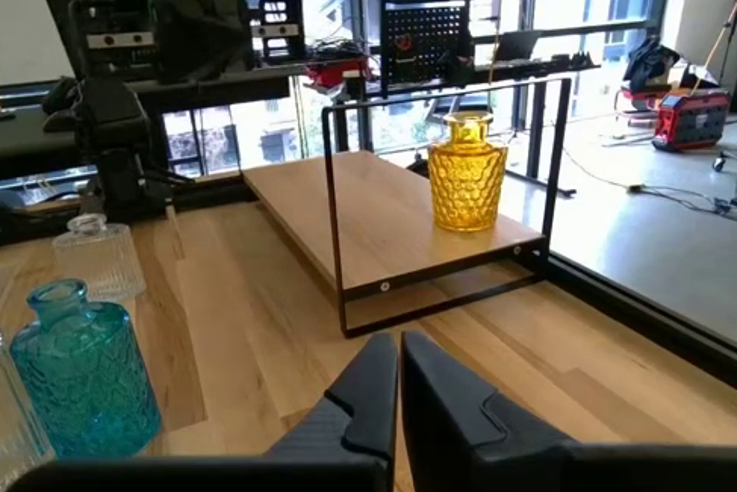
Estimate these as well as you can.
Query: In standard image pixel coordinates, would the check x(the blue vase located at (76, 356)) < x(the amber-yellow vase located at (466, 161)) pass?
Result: yes
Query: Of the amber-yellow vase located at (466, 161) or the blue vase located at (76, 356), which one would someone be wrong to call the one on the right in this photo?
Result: the blue vase
